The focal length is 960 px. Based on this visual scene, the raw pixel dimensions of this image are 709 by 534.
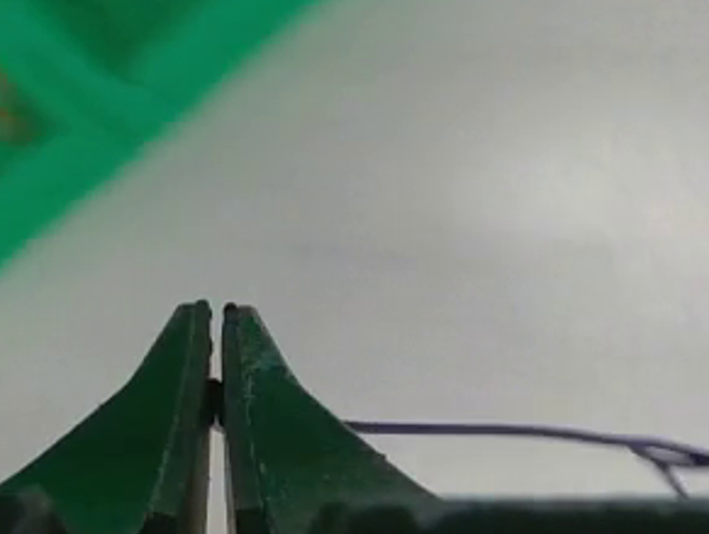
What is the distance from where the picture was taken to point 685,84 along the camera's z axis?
31.0 centimetres

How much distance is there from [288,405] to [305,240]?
23.1 centimetres

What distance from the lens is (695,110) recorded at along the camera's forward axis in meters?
0.310

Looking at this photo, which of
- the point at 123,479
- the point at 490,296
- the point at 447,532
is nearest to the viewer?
the point at 447,532

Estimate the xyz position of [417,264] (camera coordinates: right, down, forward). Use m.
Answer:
(0.020, -0.001, 0.327)

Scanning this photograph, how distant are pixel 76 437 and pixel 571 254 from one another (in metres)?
0.251

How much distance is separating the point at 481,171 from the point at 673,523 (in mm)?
290

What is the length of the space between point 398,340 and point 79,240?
0.395 ft

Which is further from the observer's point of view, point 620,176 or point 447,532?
point 620,176

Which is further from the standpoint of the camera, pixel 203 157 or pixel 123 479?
pixel 203 157

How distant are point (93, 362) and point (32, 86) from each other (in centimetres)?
11.7

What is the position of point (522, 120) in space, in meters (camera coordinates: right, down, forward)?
(0.053, -0.048, 0.317)

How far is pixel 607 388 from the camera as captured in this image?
32.4cm

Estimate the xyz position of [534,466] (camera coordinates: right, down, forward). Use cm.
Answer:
(5.8, 6.6, 33.0)

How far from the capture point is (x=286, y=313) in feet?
1.098

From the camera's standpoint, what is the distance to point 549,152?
1.041ft

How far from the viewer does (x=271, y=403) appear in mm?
101

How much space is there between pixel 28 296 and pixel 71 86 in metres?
0.104

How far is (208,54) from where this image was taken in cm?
29.3

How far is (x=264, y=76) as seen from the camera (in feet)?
1.068

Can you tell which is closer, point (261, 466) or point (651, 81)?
point (261, 466)

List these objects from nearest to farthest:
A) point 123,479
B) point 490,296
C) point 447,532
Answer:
1. point 447,532
2. point 123,479
3. point 490,296

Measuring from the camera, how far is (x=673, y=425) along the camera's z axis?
1.059ft
